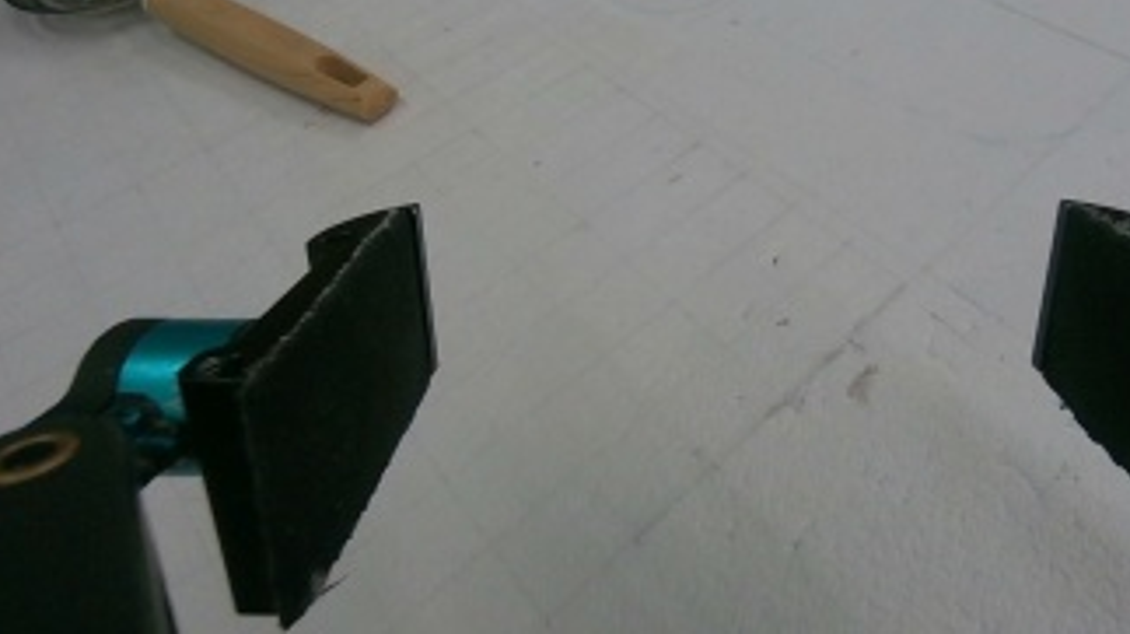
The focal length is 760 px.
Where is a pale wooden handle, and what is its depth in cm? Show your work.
Pixel: (229, 29)
Endpoints: (256, 74), (281, 24)
Apparent size = √((281 − 256)² + (74 − 24)²) = 56 px
Actual size ≈ 2.0 cm
Depth = focal length × actual size / apparent size = 760 × 2.0 / 56 = 27.1 cm
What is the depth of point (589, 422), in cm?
17.9
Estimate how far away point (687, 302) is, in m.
0.201
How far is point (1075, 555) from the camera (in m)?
0.152
